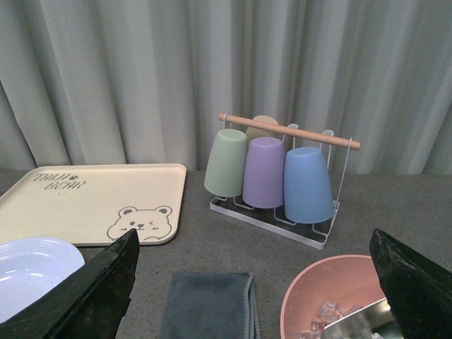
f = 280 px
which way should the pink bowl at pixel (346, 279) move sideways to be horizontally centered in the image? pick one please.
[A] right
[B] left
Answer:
[B]
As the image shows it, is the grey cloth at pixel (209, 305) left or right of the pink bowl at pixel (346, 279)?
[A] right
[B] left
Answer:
[B]
